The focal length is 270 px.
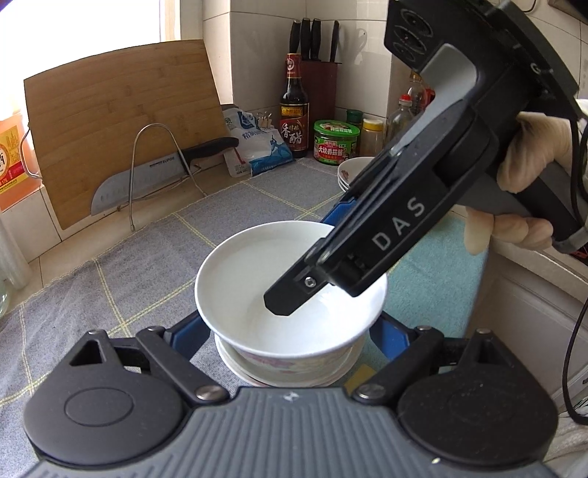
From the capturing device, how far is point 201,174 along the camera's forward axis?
1.806 ft

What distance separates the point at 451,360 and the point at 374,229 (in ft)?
0.193

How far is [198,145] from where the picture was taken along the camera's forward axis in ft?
1.471

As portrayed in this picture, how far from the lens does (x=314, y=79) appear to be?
55.3 centimetres

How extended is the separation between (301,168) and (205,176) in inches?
8.01

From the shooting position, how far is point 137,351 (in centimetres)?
8.3

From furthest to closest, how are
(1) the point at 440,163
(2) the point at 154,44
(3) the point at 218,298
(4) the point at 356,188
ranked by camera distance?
1. (2) the point at 154,44
2. (4) the point at 356,188
3. (3) the point at 218,298
4. (1) the point at 440,163

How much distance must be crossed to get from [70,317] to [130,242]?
0.501 ft

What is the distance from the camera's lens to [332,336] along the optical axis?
0.483ft

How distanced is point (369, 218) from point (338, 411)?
0.056m

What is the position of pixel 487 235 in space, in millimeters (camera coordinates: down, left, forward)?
(-6, -105, 120)

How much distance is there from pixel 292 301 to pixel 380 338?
46 mm

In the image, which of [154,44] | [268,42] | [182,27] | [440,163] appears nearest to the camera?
[440,163]

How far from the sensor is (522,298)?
456 mm

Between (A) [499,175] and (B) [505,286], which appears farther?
(B) [505,286]

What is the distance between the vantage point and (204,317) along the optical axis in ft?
0.401

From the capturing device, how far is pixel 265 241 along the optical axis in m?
0.195

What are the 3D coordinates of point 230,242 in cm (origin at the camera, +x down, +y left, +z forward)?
(-0.2, 4.1, 18.0)

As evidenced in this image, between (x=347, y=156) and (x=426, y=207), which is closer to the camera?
(x=426, y=207)

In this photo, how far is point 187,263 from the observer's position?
1.072 ft

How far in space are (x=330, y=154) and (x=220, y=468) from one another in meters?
0.593

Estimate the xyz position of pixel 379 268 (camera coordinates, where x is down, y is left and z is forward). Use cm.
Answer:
(0.7, -2.9, 8.7)
